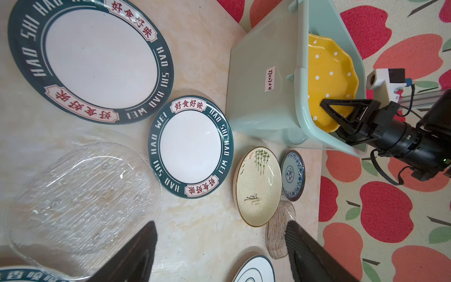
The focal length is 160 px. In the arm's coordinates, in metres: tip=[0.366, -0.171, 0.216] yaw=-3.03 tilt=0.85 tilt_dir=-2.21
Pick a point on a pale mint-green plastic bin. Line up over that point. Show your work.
Pale mint-green plastic bin: pixel (271, 115)
Where the gripper would land: (142, 184)
Error right in the image ≈ 0.155 m
Error up in the image ≈ 0.101 m
Image right, in the arm's axes = (cos(yaw), sin(yaw)) = (cos(-3.03), sin(-3.03)) = (-0.994, -0.111)
Image up, in the arm's axes = (-sin(yaw), cos(yaw)) = (0.111, -0.994)
Move = error right × image right + error up × image up = 0.155 × (-0.994, -0.111) + 0.101 × (0.111, -0.994) = (-0.143, -0.118) m
Target = tip + move = (0.366, -0.171) + (-0.143, -0.118) = (0.223, -0.289) m
Distance to move = √((-0.143)² + (-0.118)²) = 0.185 m
Lined up before moving (within 0.02 m)? 0.185 ≥ 0.02, so no
